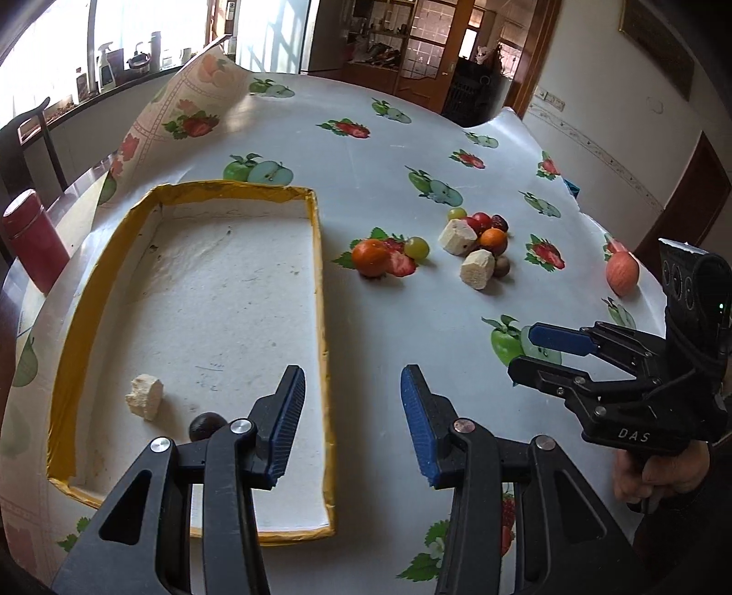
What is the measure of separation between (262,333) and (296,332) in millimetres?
26

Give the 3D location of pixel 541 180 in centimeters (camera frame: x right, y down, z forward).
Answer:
(44.1, -27.8, 49.6)

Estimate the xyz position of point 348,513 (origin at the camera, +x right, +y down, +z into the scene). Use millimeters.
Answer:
(-2, 130, 136)

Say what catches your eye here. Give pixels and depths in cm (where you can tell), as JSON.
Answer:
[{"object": "green grape", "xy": [417, 247], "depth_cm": 28.0}, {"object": "shallow yellow-rimmed tray", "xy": [316, 293]}, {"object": "fruit-print cloth", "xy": [366, 151], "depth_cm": 38.2}, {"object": "orange fruit", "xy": [369, 257], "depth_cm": 24.4}, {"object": "red flask", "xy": [32, 243]}, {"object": "dark round fruit", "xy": [206, 424], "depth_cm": 13.8}]

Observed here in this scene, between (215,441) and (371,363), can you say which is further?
(371,363)

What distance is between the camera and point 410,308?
0.813 ft

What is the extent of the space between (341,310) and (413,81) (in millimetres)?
2469

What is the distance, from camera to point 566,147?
1.44 m

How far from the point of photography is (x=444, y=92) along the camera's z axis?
1.80 metres

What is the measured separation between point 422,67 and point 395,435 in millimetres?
2591

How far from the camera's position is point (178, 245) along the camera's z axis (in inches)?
9.62

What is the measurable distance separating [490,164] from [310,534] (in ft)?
2.14

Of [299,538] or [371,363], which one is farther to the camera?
[371,363]

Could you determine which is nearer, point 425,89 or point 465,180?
point 465,180

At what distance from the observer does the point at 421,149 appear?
445 mm

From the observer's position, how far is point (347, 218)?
311 millimetres

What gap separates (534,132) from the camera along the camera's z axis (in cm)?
150.5

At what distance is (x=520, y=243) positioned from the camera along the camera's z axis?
34.4 cm
